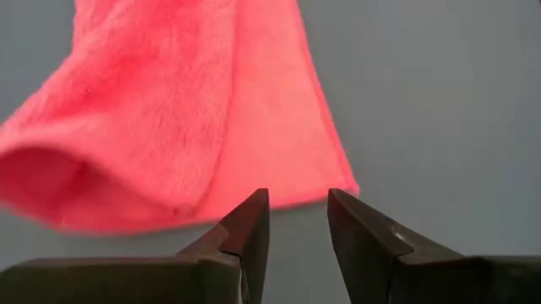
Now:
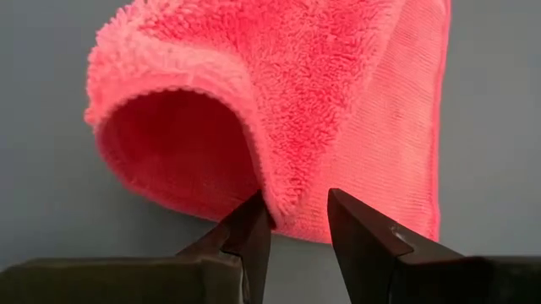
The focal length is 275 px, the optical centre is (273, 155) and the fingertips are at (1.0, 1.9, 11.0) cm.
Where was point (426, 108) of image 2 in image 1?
[300, 76]
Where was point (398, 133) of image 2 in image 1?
[280, 105]
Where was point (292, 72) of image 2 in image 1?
[163, 106]
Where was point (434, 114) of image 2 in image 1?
[311, 78]
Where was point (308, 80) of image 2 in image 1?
[179, 106]
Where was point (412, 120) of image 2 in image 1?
[290, 91]
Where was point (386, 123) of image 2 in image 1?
[266, 103]
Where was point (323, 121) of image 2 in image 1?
[201, 128]
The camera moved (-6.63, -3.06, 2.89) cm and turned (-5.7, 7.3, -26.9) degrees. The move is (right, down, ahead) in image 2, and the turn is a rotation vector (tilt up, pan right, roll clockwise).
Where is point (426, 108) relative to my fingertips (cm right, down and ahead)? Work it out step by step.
Same point in image 1: (300, 76)
Lens distortion: small
Corrected for the turn = (300, 76) rotated by (5.7, -7.3, 26.9) degrees = (306, 61)
Shift in x = 306 − 426 = -120 px
Pixels from centre = 306 − 273 = 33 px
Depth = (focal length × move right − pixels from centre × move ahead) ÷ shift = (275 × (-6.63) − 33 × 2.89) ÷ (-120) = (-1823.25 − 95.37) ÷ (-120) = -1918.62 ÷ (-120) = 16.0 cm
Right of the camera = (x − centre x) × depth ÷ focal length = (426 − 273) × 16.0 ÷ 275 = 8.9 cm
Down from the camera = (y − centre y) × depth ÷ focal length = (108 − 155) × 16.0 ÷ 275 = -2.7 cm
From the fingertips = (right, down, depth) − fingertips = (8.9, -2.7, 16.0) − (1.0, 1.9, 11.0) = (7.9, -4.6, 5.0) cm
If I closed now, would that point be between the fingertips? no
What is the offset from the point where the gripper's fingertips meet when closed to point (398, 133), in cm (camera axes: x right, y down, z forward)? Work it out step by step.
Same point in image 1: (280, 105)
Lens distortion: small
Corrected for the turn = (280, 105) rotated by (5.7, -7.3, 26.9) degrees = (275, 78)
Shift in x = 275 − 398 = -123 px
Pixels from centre = 275 − 273 = 2 px
Depth = (focal length × move right − pixels from centre × move ahead) ÷ shift = (275 × (-6.63) − 2 × 2.89) ÷ (-123) = (-1823.25 − 5.78) ÷ (-123) = -1829.03 ÷ (-123) = 14.9 cm
Right of the camera = (x − centre x) × depth ÷ focal length = (398 − 273) × 14.9 ÷ 275 = 6.8 cm
Down from the camera = (y − centre y) × depth ÷ focal length = (133 − 155) × 14.9 ÷ 275 = -1.2 cm
From the fingertips = (right, down, depth) − fingertips = (6.8, -1.2, 14.9) − (1.0, 1.9, 11.0) = (5.8, -3.1, 3.9) cm
If I closed now, would that point be between the fingertips? no
